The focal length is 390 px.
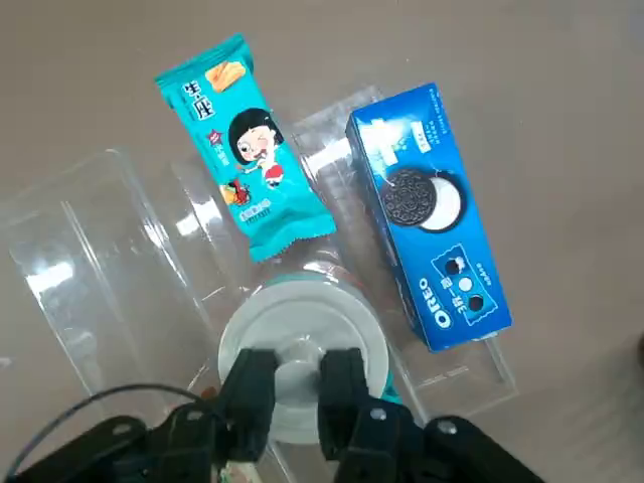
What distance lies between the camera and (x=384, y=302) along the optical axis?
348 millimetres

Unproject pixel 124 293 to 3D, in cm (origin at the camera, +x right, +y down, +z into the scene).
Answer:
(-17.9, 4.2, 34.5)

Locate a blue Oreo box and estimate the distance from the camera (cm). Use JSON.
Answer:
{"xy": [428, 211], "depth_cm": 26.0}

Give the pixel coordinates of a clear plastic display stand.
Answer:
(111,252)

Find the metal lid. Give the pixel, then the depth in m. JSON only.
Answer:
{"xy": [302, 347], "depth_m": 0.158}

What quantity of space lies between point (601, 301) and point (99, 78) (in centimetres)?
48.7

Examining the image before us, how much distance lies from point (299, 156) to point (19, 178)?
0.803 ft

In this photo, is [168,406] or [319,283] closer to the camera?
[319,283]

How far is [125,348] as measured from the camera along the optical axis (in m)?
0.349

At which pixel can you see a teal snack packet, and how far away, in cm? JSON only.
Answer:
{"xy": [245, 146], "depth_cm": 21.5}

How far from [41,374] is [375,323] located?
0.340 m

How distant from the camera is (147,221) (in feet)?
1.117

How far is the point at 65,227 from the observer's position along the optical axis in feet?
1.115

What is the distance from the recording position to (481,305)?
0.867 feet

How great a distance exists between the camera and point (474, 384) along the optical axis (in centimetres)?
35.6

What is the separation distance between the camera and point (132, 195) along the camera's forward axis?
339 mm

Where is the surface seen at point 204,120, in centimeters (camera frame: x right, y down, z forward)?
(-6.7, -7.0, 21.6)

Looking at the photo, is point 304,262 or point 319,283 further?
point 304,262

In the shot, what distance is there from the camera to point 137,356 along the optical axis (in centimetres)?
35.0

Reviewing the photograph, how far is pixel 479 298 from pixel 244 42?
0.718 ft

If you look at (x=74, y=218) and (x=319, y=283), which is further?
(x=74, y=218)
